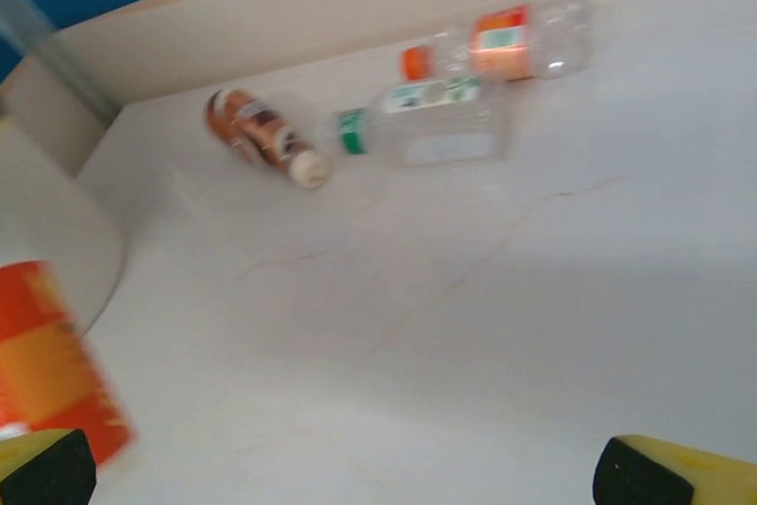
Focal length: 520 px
> Lateral shift needed to align the end effector with the orange-labelled plastic bottle @ (x=11, y=366)? (in centimeters) Tell me briefly.
From here, 10.7 cm to the left.
> How far to the left or right of where the gripper is pointing is the brown bottle @ (x=264, y=134)? (in centimeters) Answer in a sentence.
That's 7.4 cm to the left.
> Quick one: fingertip distance to the orange-capped bottle @ (x=509, y=41)? (in centimeters) Tell me briefly.
About 40.3 cm from the orange-capped bottle @ (x=509, y=41).
> Would the orange-labelled plastic bottle @ (x=11, y=366) remain out ahead of the end effector after it moves 10 cm forward?
no
> Along the approach direction, how far is the brown bottle @ (x=264, y=134) past the fingertips? (in centimeters) Answer in a sentence.
The brown bottle @ (x=264, y=134) is 42.9 cm ahead.
